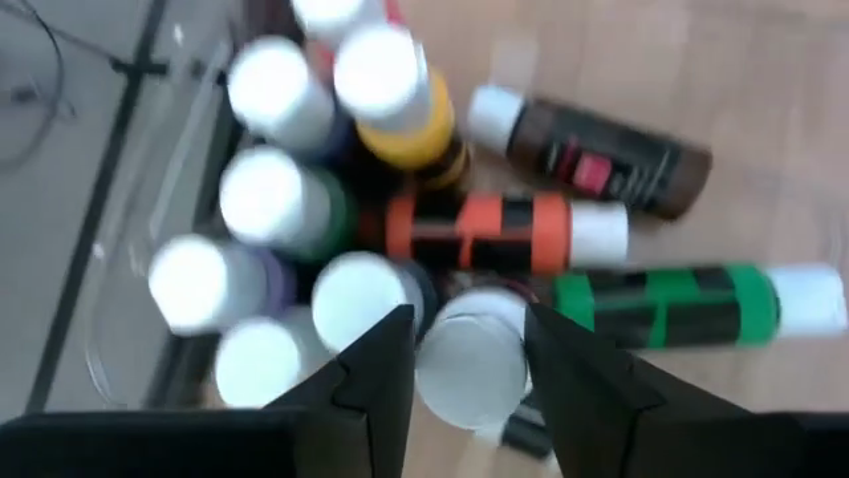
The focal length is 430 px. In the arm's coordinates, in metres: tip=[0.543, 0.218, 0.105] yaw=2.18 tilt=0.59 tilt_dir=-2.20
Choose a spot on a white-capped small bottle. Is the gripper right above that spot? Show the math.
White-capped small bottle: at (467, 361)
Going straight down, the gripper lands at: (467, 317)
Offset right in the image ≈ 0.002 m
Offset up in the image ≈ -0.010 m
Image right, in the arm's axes = (cos(yaw), sin(yaw)) = (cos(2.18), sin(2.18)) = (-0.572, 0.820)
Image up, in the arm's axes = (-sin(yaw), cos(yaw)) = (-0.820, -0.572)
Move = offset right * image right + offset up * image up = 0.002 * (-0.572, 0.820) + (-0.010) * (-0.820, -0.572) = (0.007, 0.007) m
Goal = tip + move = (0.543, 0.218) + (0.007, 0.007) = (0.550, 0.225) m
Length of the move = sqrt(0.007^2 + 0.007^2) = 0.010 m
Lined up (within 0.02 m)? 0.010 < 0.02, so yes
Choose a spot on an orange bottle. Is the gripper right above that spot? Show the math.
Orange bottle: at (498, 229)
Going straight down, the gripper lands at: (467, 317)
Offset right in the image ≈ 0.007 m
Offset up in the image ≈ 0.033 m
Image right, in the arm's axes = (cos(yaw), sin(yaw)) = (cos(2.18), sin(2.18)) = (-0.572, 0.820)
Image up, in the arm's axes = (-sin(yaw), cos(yaw)) = (-0.820, -0.572)
Move = offset right * image right + offset up * image up = 0.007 * (-0.572, 0.820) + 0.033 * (-0.820, -0.572) = (-0.031, -0.013) m
Goal = tip + move = (0.543, 0.218) + (-0.031, -0.013) = (0.512, 0.205) m
Length of the move = sqrt((-0.031)^2 + (-0.013)^2) = 0.034 m
Lined up (within 0.02 m)? 0.034 >= 0.02, so no
